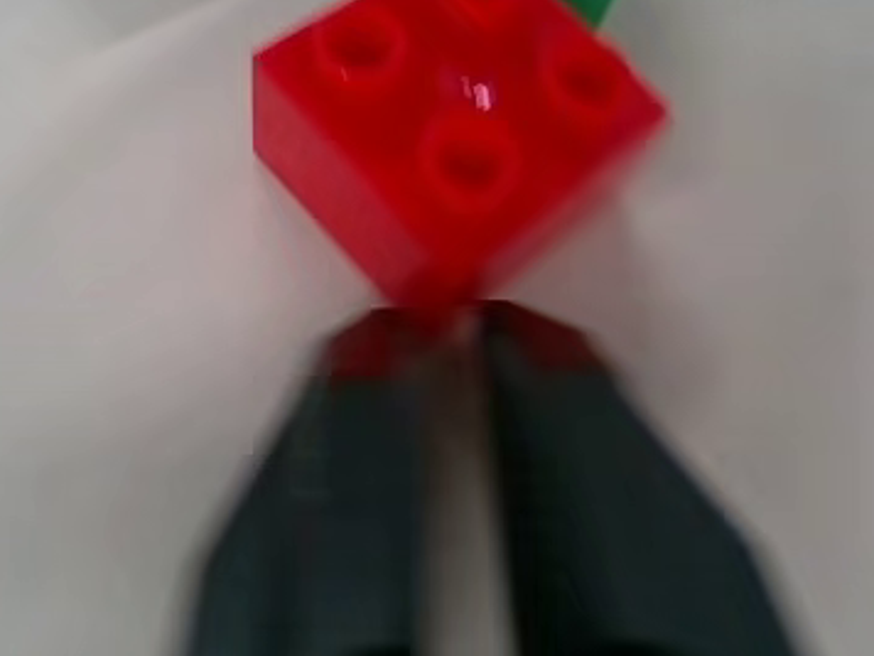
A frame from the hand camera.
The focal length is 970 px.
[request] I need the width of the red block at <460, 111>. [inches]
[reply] roughly 1.3 in
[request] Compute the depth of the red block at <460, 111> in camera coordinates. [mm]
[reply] roughly 92 mm
